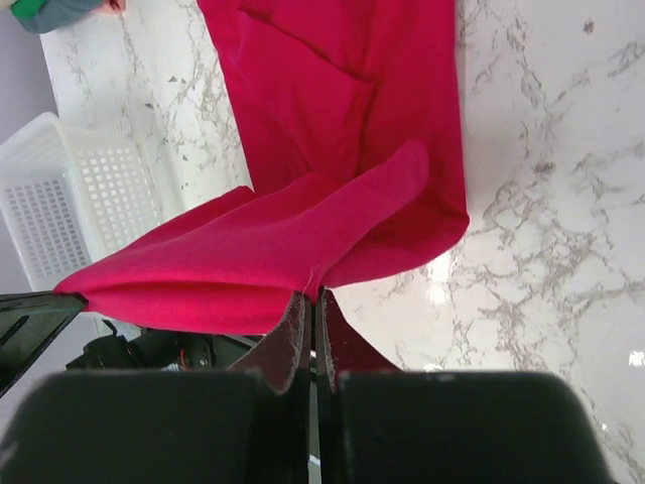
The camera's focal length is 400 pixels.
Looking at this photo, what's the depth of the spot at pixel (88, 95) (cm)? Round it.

It's roughly 59 centimeters from the lens.

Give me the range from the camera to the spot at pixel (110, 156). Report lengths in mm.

Depth: 504 millimeters.

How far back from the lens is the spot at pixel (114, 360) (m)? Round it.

I'd estimate 0.53 meters.

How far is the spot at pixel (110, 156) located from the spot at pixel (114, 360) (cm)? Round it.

Estimated: 27 centimeters.

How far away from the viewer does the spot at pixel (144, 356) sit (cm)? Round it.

That's 57 centimeters.

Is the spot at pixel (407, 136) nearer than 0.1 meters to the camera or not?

nope

